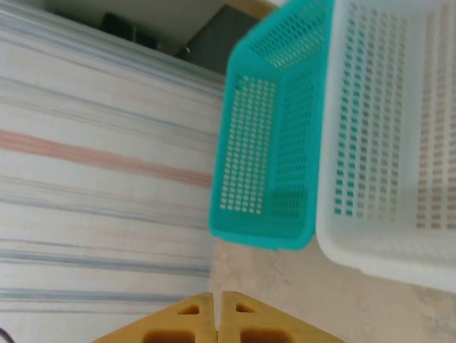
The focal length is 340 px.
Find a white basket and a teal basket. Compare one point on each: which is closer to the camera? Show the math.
White basket: pixel (405, 207), depth ~ 37.5 cm
Teal basket: pixel (266, 173), depth ~ 62.6 cm
Compare the depths: 37.5 < 62.6
Closer to the camera: white basket
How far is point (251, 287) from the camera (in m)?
0.630
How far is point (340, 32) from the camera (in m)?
0.385
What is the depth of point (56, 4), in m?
3.290
